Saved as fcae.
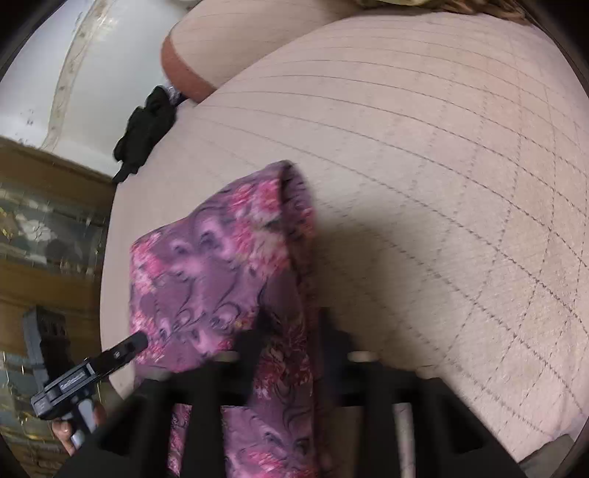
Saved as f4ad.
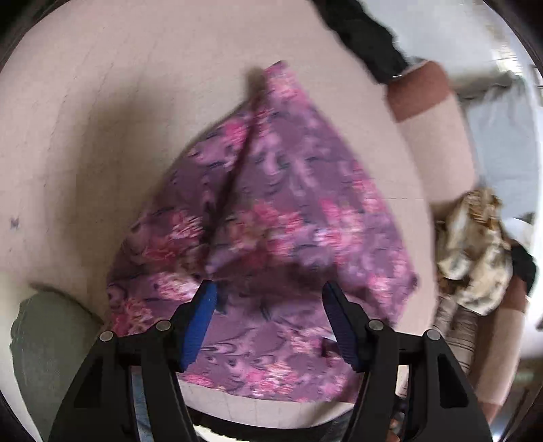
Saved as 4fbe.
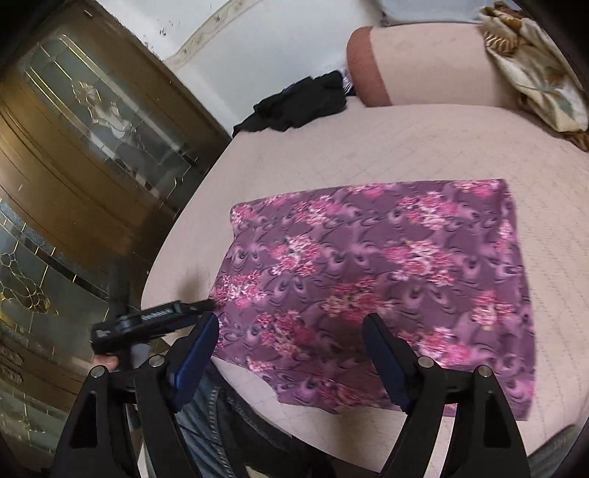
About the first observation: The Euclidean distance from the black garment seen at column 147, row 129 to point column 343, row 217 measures 22.8 inches.
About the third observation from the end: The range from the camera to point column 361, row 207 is 6.0 inches.
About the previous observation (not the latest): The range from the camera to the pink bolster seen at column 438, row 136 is 16.9 inches.
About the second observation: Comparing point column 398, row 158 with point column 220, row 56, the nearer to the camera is point column 220, row 56.
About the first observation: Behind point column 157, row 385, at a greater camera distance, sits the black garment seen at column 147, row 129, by 14.8 inches.
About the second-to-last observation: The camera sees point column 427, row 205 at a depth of 21.7 inches.
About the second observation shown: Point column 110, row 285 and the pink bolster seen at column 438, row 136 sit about 30.2 inches from each other.
